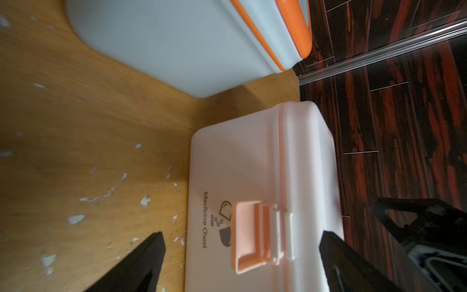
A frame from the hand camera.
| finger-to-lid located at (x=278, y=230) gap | 1.8 inches |
